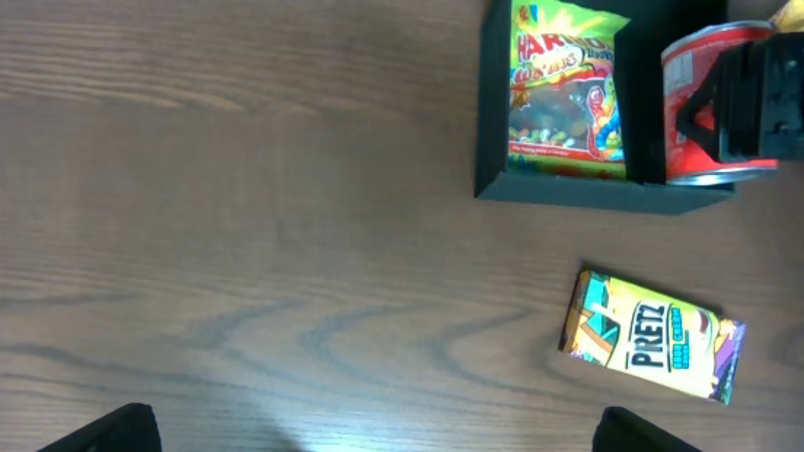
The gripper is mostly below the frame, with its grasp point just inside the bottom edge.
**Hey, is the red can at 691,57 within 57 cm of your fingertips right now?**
Yep.

